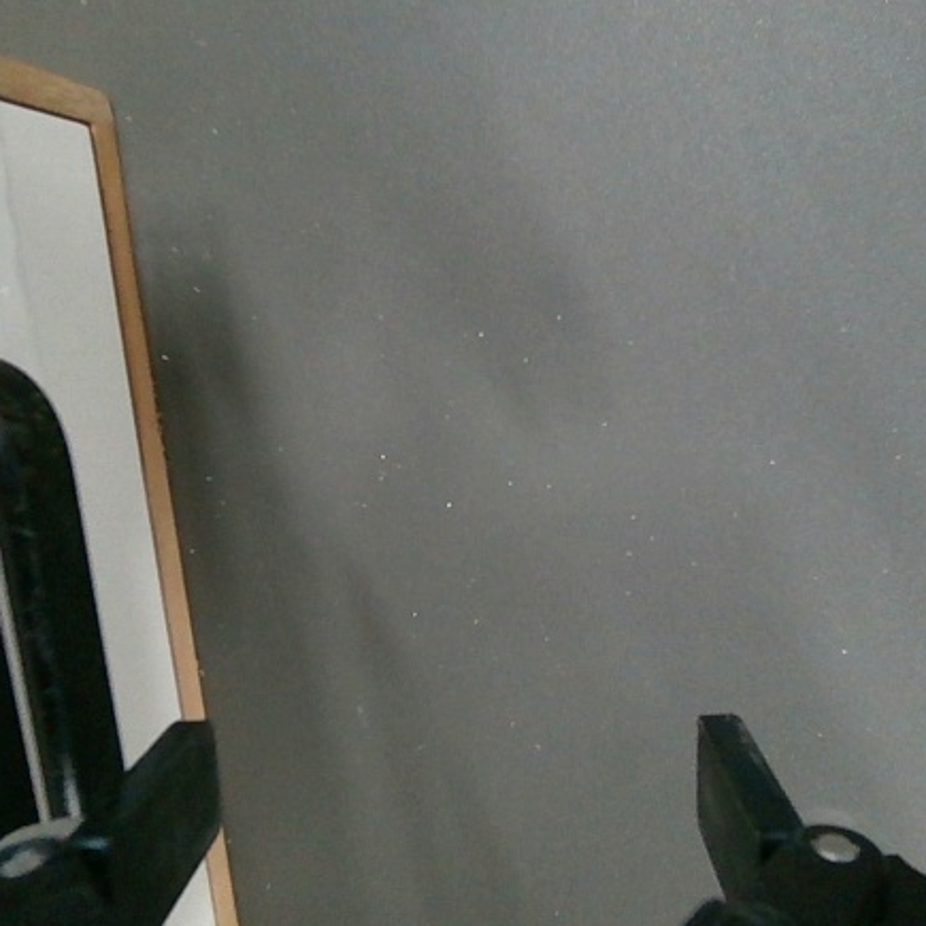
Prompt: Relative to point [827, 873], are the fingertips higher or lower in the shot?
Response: higher

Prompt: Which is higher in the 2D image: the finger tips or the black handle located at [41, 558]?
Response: the black handle located at [41, 558]

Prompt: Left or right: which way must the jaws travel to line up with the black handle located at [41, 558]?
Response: left

